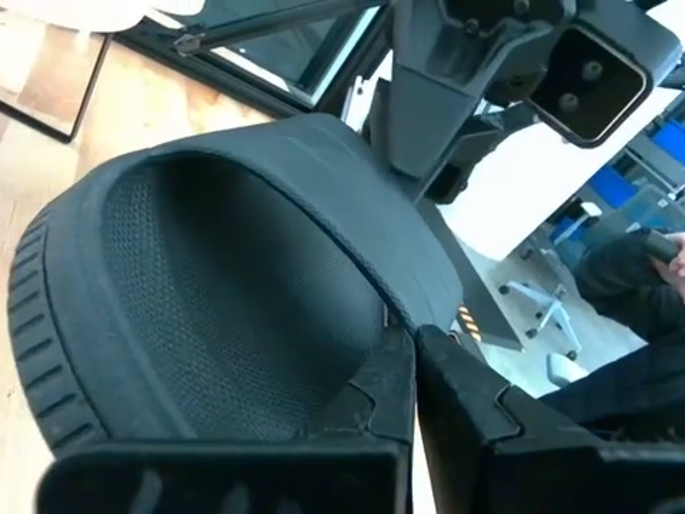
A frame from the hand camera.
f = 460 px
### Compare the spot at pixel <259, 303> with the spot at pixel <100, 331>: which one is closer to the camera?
The spot at pixel <100, 331>.

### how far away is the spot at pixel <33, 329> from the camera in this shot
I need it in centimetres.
8.7 centimetres.

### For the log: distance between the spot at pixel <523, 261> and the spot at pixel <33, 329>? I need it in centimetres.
358.5 centimetres.

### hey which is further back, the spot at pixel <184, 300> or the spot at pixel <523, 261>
The spot at pixel <523, 261>.

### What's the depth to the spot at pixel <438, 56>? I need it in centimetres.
15.9 centimetres.

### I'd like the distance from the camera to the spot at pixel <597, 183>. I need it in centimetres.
317.2 centimetres.

